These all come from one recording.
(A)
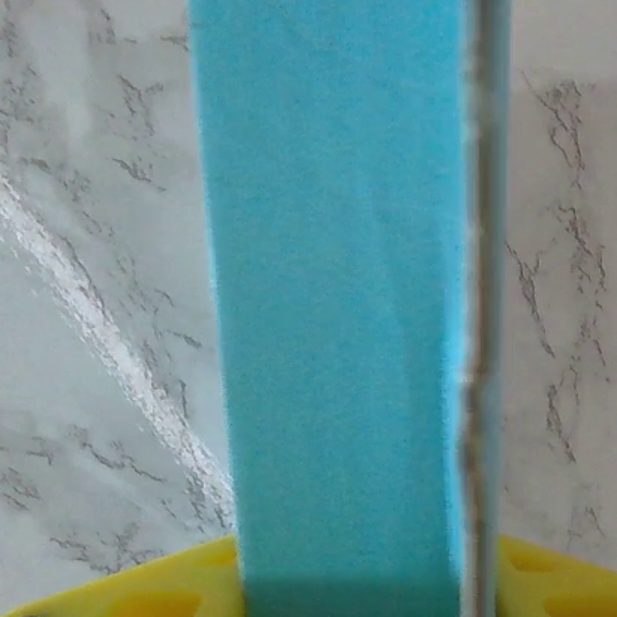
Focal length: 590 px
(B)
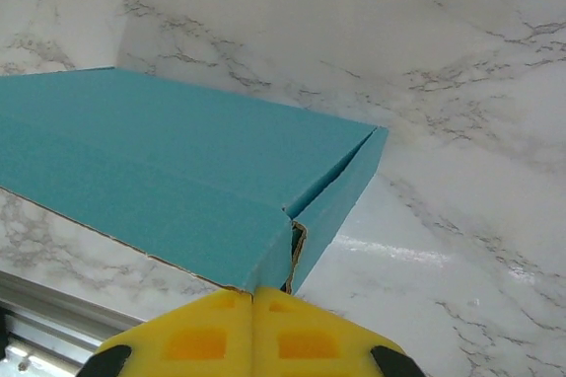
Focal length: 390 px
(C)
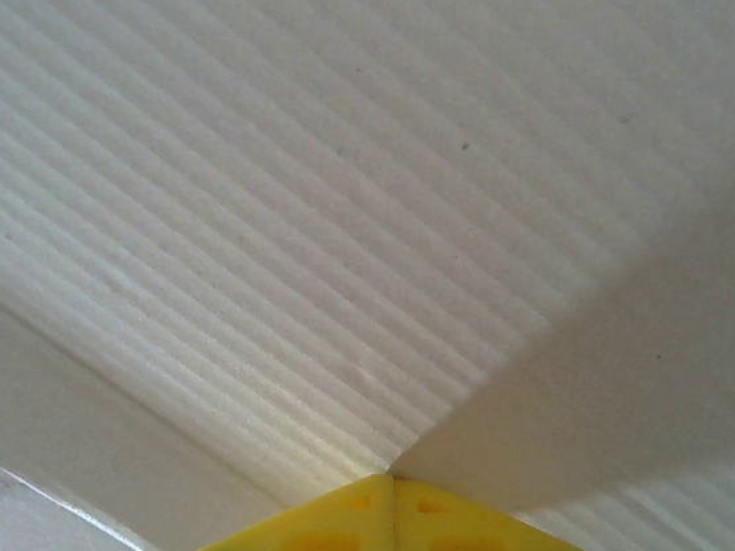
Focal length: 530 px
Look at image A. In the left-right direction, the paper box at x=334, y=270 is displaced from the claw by 0.4cm left.
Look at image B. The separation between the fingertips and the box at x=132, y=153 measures 6.7cm.
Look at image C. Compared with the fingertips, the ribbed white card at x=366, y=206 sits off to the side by 0.4cm left.
